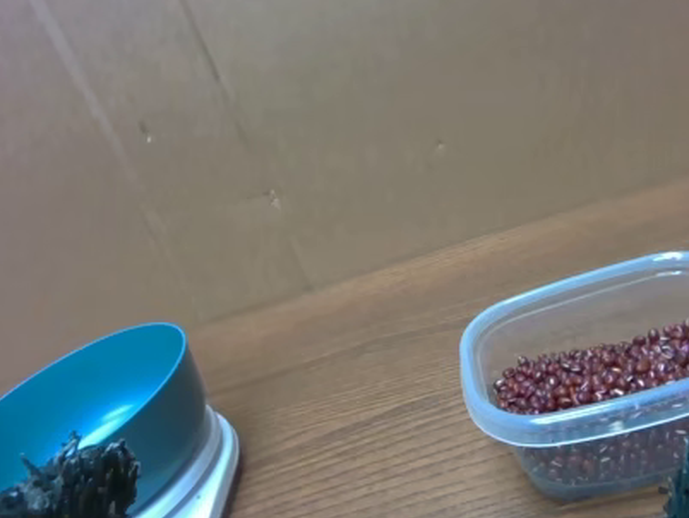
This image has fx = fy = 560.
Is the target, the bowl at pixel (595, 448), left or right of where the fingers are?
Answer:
Going by the photo, right.
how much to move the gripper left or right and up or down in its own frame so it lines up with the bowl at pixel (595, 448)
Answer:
It's 88 mm right and 112 mm down in the gripper's frame.
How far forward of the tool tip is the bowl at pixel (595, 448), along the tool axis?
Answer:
Estimated 131 mm.
